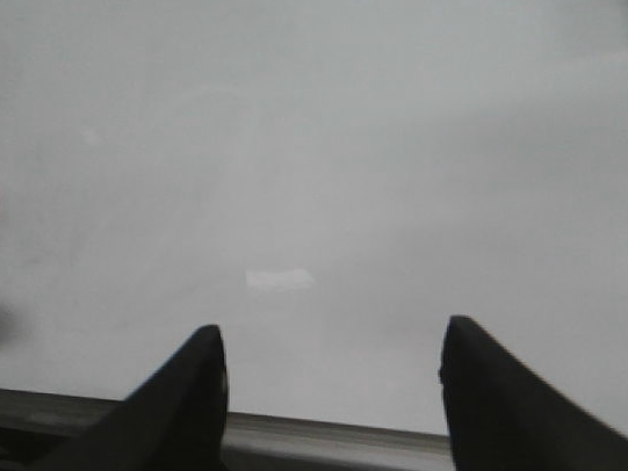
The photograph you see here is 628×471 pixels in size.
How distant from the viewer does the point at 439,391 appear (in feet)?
0.912

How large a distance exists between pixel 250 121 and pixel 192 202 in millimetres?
61

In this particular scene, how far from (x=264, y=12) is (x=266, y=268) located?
0.140 m

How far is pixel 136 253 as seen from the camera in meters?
0.358

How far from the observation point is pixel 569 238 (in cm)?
24.6

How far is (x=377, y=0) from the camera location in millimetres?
276

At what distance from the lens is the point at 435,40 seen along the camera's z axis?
264mm

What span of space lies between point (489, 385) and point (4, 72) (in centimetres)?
42.1

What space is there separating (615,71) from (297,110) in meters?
0.151

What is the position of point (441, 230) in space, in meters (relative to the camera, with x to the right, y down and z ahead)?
(0.061, -0.003, 0.271)

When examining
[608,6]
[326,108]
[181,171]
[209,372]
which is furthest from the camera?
[181,171]

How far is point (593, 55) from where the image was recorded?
235mm

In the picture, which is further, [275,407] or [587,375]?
[275,407]

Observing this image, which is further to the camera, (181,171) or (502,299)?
(181,171)

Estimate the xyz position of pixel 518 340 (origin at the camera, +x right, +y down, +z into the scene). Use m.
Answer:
(0.093, 0.048, 0.259)

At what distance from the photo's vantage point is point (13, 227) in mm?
410

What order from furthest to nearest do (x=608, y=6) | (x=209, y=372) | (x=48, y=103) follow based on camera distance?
1. (x=48, y=103)
2. (x=608, y=6)
3. (x=209, y=372)

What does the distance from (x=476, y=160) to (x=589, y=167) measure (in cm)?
4.8

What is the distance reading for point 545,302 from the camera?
253 mm

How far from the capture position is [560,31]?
0.787ft

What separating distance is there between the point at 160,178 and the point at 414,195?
0.159m

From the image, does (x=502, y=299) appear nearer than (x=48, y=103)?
Yes

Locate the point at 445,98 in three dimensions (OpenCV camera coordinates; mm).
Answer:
(62, -65, 265)
